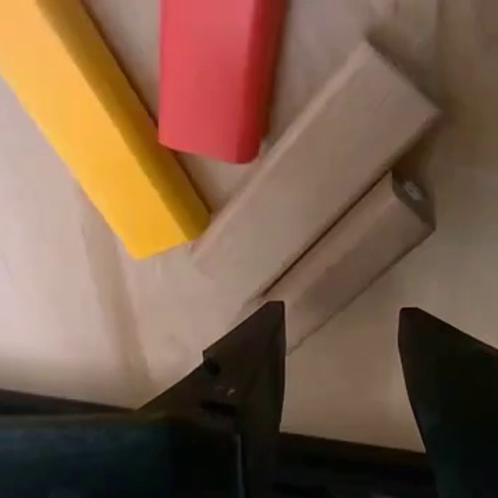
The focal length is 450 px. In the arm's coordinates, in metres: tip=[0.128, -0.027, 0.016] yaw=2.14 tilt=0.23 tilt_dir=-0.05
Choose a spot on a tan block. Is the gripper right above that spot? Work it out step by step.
Tan block: at (348, 256)
Going straight down, the gripper lands at: (352, 288)
Gap right in the image ≈ -0.002 m
Gap up in the image ≈ 0.011 m
Image right, in the arm's axes = (cos(yaw), sin(yaw)) = (cos(2.14), sin(2.14)) = (-0.539, 0.842)
Image up, in the arm's axes = (-sin(yaw), cos(yaw)) = (-0.842, -0.539)
Move = gap right × image right + gap up × image up = -0.002 × (-0.539, 0.842) + 0.011 × (-0.842, -0.539) = (-0.008, -0.008) m
New position = tip + move = (0.128, -0.027) + (-0.008, -0.008) = (0.120, -0.035) m
Distance to move = √((-0.008)² + (-0.008)²) = 0.011 m
Lined up (within 0.02 m)? 0.011 < 0.02, so yes
